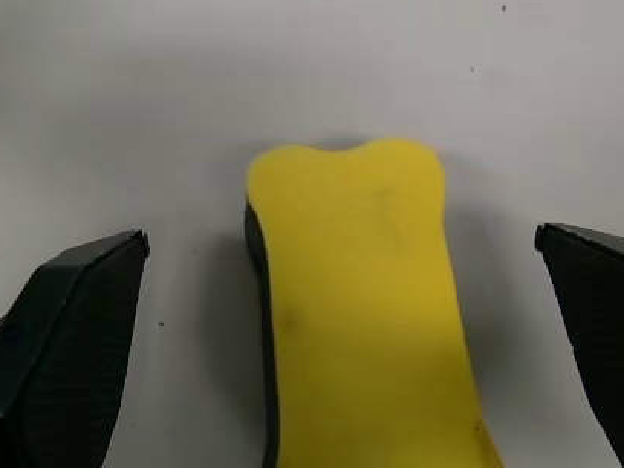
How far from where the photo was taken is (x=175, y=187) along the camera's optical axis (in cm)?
12.8

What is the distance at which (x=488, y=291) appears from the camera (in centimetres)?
12.3

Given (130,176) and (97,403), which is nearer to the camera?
(97,403)

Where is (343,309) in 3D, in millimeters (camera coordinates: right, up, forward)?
(5, -12, 101)

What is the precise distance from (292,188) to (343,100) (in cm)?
3.9

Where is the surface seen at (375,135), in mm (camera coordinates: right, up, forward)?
(14, 22, 137)

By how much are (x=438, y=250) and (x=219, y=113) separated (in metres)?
0.060

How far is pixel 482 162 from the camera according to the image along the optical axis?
135mm

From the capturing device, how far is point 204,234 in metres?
0.124

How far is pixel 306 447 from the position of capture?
0.091 meters

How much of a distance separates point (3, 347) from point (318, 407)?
47 mm

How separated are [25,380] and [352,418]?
0.163ft

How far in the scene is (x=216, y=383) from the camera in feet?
0.368

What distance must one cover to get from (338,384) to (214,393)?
2.8 cm

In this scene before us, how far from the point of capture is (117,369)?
0.087 m

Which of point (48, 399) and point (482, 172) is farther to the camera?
point (482, 172)

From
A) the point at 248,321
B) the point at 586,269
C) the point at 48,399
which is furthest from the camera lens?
the point at 248,321

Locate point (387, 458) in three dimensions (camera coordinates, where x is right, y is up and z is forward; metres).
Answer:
(0.011, -0.033, 0.092)

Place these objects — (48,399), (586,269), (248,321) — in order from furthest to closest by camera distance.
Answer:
1. (248,321)
2. (586,269)
3. (48,399)

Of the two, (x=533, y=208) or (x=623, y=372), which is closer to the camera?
(x=623, y=372)

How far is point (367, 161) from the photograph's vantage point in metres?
0.114

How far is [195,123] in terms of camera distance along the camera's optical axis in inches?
5.27
